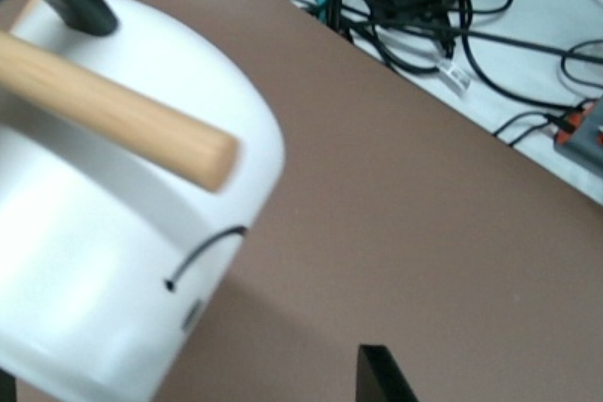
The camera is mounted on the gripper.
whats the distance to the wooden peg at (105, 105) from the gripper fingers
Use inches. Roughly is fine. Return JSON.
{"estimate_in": 4}

